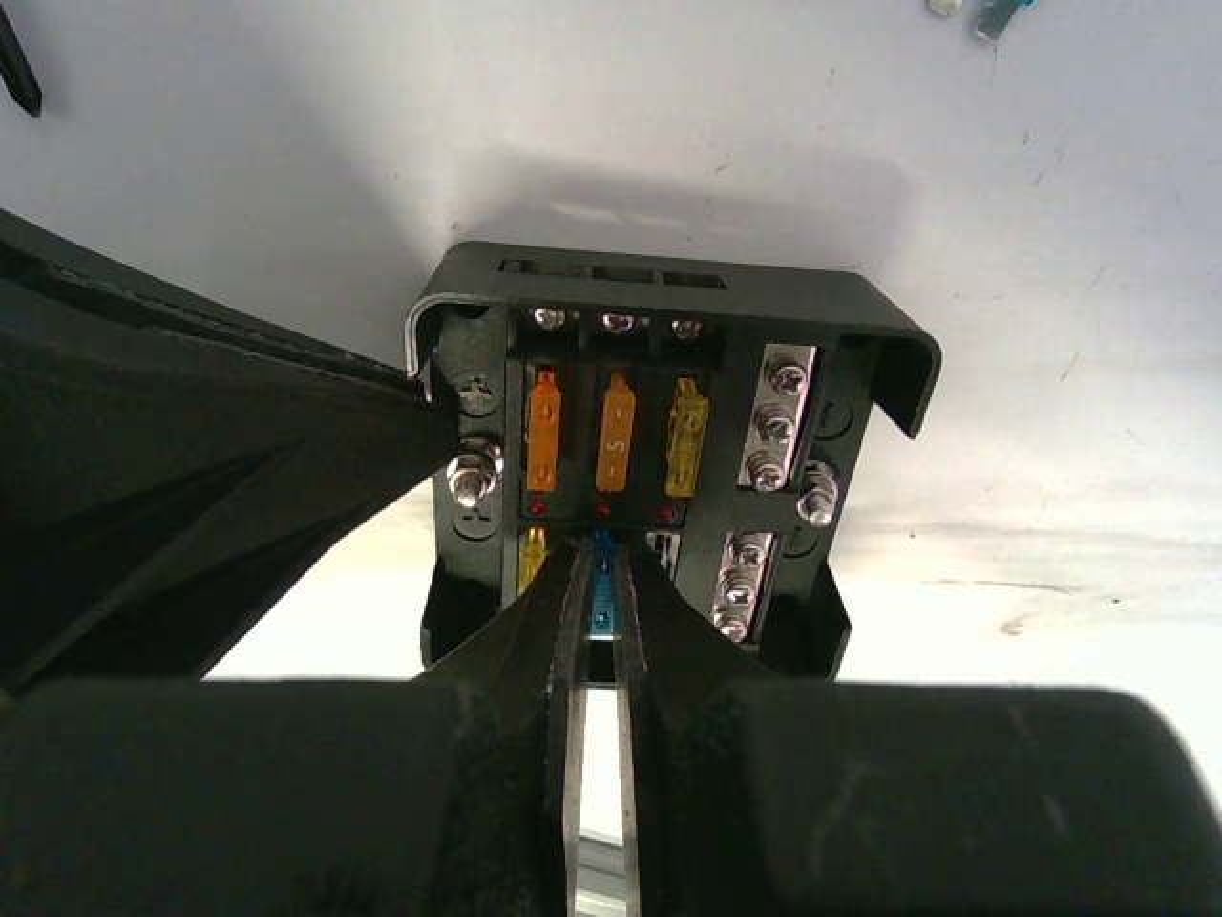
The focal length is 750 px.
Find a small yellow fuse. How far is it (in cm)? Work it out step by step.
Location: (690, 415)
Endpoints: (676, 498), (694, 381)
Apparent size = sqrt((694 - 676)**2 + (498 - 381)**2) = 118 px
Physical size ~ 2.3 cm
Distance = focal length * physical size / apparent size = 750 * 2.3 / 118 = 14.6 cm
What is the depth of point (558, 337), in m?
0.136
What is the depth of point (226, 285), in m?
0.147
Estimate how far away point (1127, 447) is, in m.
0.175
